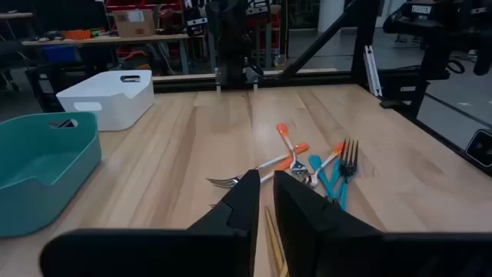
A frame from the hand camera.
### Which way should I jog the tool to line it up with the orange-handled fork located at (223,184), left or right? Tell me briefly.
The orange-handled fork located at (223,184)? left.

### Along the gripper's pointing direction, how far is the fingertip plane from the orange-handled fork located at (223,184) (centimetres)? Tell me briefly.
Something like 22.3 cm.

